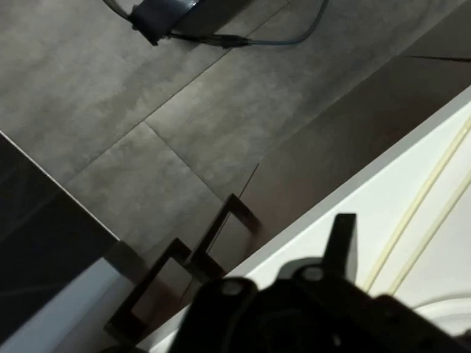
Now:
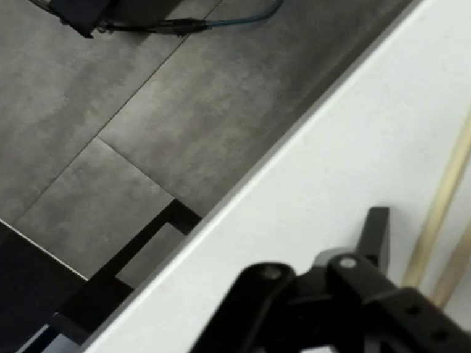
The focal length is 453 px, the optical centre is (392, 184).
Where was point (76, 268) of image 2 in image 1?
[110, 227]
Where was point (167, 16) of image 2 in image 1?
[217, 31]
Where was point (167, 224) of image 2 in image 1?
[228, 212]
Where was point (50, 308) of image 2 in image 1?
[83, 258]
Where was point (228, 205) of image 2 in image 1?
[313, 223]
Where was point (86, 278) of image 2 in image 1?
[117, 237]
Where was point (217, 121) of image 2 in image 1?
[245, 121]
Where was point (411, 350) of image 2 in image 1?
on the gripper
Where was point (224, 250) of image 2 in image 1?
[308, 242]
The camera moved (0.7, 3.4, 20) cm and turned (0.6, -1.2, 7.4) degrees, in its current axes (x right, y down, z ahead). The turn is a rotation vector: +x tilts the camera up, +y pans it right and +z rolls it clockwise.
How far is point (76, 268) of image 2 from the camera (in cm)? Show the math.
In image 1: (110, 227)
Lens distortion: small
Without the rotation = (110, 227) rotated by (-0.6, 1.2, -7.4) degrees = (131, 266)
Parallax in x = 131 - 76 = 55 px
Pixels from centre = 131 - 392 = -261 px
Depth = (focal length × move right - pixels from centre × move ahead) / parallax = (453 × 0.7 - (-261) × 20) / 55 = (317.1 - (-5220)) / 55 = 5537.1 / 55 = 100.7 cm
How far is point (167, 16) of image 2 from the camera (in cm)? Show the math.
In image 1: (217, 31)
Lens distortion: small
Without the rotation = (217, 31) rotated by (-0.6, 1.2, -7.4) degrees = (211, 60)
Parallax in x = 211 - 167 = 44 px
Pixels from centre = 211 - 392 = -181 px
Depth = (focal length × move right - pixels from centre × move ahead) / parallax = (453 × 0.7 - (-181) × 20) / 44 = (317.1 - (-3620)) / 44 = 3937.1 / 44 = 89.5 cm
